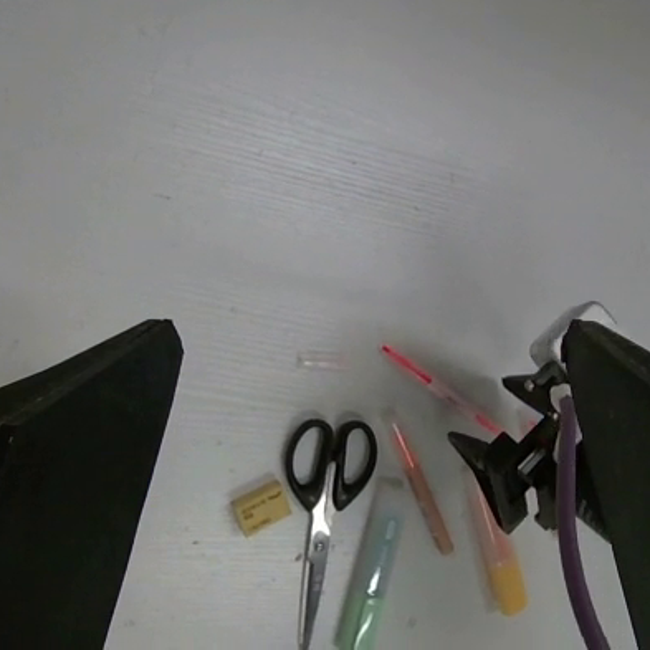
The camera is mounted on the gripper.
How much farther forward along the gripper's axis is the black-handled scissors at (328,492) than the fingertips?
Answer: around 7.4 centimeters
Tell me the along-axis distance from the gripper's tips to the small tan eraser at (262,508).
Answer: around 5.6 centimeters
